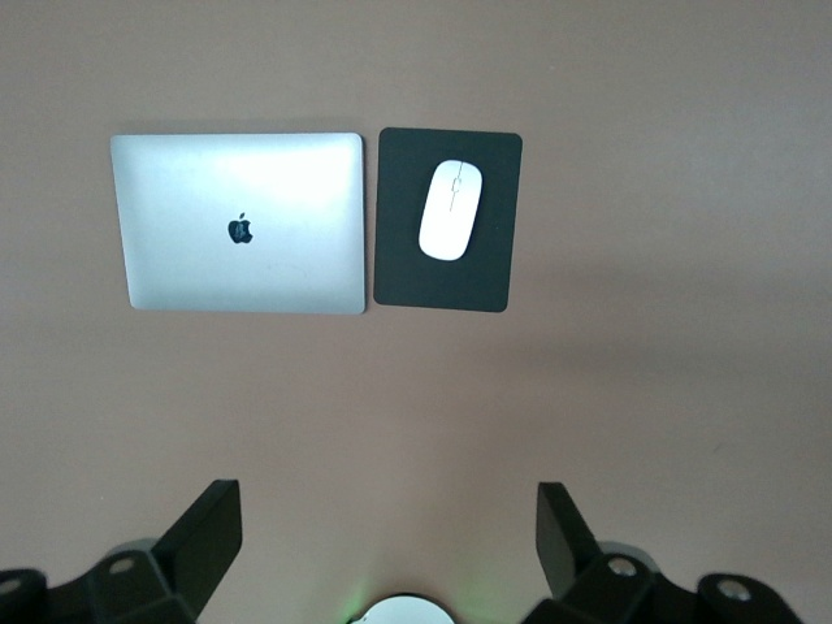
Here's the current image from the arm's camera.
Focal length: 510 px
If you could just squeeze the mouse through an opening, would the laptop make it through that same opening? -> No.
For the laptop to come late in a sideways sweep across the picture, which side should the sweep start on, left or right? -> Right.
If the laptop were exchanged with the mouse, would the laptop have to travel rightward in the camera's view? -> Yes.
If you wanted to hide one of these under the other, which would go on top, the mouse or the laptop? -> The laptop.
